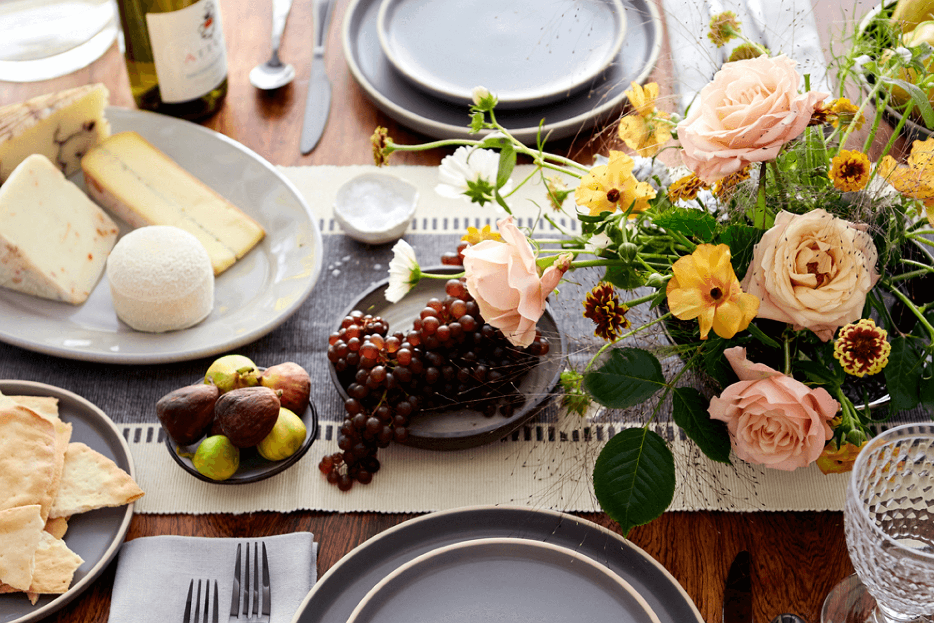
The actual distance between the flatbread cracker at (92, 483) and the white soft cheese round at (161, 279) is close to 0.168 m.
The actual distance between the aged cheese wedge at (165, 197) and the round dark plate at (461, 419) is close to 0.340 m.
The depth gap between the round dark plate at (461, 419) and the farther aged cheese wedge at (165, 197) is 0.148 m.
The distance separating point (44, 136) and the bunch of red grapes at (420, 376) is roughly 0.412 m.
The distance separating point (800, 531) and point (774, 283) is roughly 0.221 m.
Point (44, 136) is at a depth of 0.911 m.
From where the picture was taken, the white soft cheese round is about 0.809 m away.
